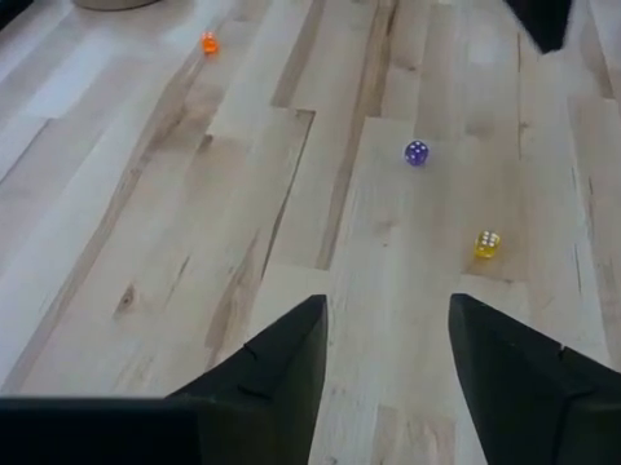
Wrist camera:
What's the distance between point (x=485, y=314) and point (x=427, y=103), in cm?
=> About 31.9cm.
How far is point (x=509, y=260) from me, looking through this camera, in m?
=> It's 0.275m away.
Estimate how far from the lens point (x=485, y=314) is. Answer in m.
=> 0.087m, roughly.
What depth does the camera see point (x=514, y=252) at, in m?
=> It's about 0.278m away.
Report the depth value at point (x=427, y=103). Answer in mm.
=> I'd say 369mm.
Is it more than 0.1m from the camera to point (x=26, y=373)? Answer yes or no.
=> yes
